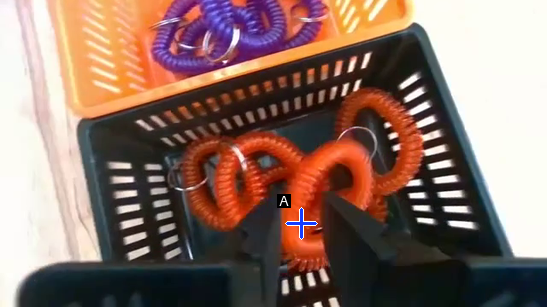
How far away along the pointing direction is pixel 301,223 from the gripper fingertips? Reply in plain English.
Looks like 1.8 cm.
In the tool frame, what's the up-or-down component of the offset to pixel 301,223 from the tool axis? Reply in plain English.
I'd say 2.2 cm down.
